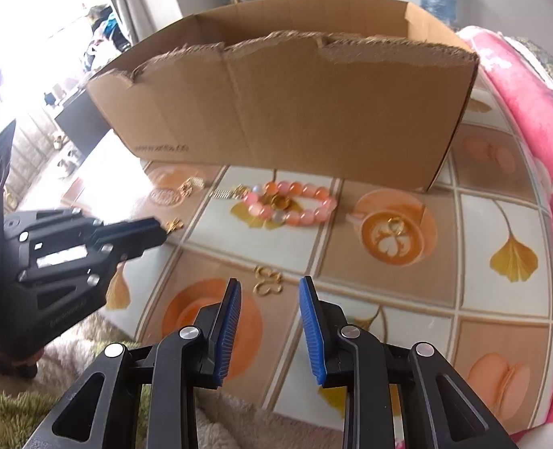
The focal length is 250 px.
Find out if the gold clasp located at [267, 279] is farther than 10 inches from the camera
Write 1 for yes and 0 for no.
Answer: 0
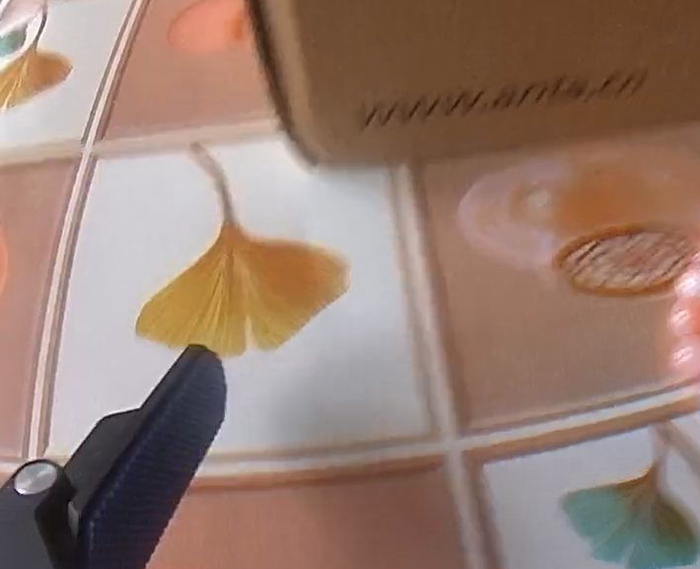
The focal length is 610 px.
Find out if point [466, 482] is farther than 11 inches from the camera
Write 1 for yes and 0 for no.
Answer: 0
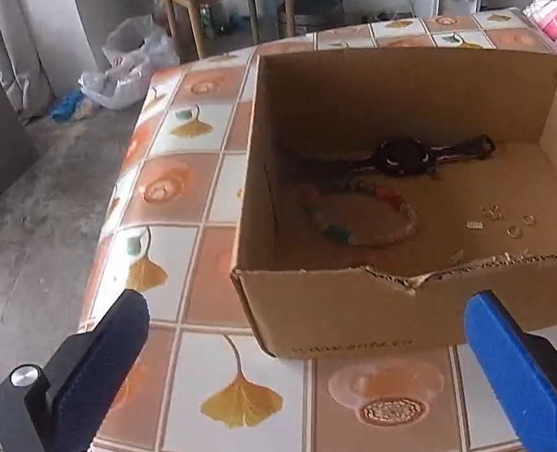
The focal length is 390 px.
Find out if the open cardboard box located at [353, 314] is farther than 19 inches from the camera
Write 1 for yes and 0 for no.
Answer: 0
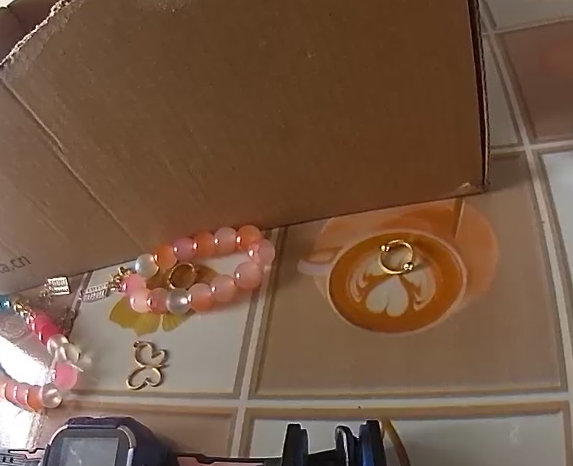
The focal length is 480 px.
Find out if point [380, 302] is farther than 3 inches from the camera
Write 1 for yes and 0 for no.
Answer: 1
